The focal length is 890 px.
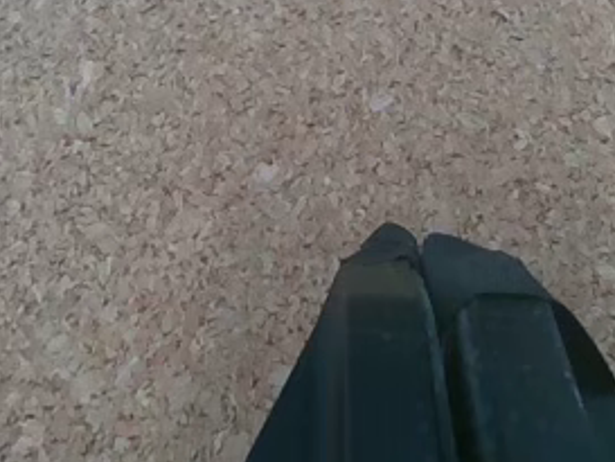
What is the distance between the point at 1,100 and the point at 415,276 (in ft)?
0.255

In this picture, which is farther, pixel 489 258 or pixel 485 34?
pixel 485 34

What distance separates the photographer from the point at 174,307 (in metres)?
0.109

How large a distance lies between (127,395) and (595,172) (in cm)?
6.3

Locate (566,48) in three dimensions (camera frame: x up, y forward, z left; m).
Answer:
(0.025, 0.121, -0.036)

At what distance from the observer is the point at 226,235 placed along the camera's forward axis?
4.48 inches

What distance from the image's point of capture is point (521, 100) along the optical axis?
11.8 cm

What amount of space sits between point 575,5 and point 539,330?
0.215ft

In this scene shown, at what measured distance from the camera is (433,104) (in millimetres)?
120

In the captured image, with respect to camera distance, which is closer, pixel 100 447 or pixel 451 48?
pixel 100 447

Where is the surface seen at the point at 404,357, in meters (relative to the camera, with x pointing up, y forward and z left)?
(-0.010, 0.074, -0.008)

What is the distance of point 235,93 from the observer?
0.416 feet

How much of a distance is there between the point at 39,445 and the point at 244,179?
41 mm

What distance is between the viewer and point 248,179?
0.387 feet

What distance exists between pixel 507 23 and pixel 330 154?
33 mm

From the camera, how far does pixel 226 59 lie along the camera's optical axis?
0.131 meters

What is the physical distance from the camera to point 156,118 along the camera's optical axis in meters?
0.127

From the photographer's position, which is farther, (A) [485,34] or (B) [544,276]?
(A) [485,34]

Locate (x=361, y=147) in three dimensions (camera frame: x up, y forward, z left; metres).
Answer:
(0.011, 0.118, -0.007)

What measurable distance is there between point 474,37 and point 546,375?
6.6cm

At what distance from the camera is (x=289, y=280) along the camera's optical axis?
0.109m
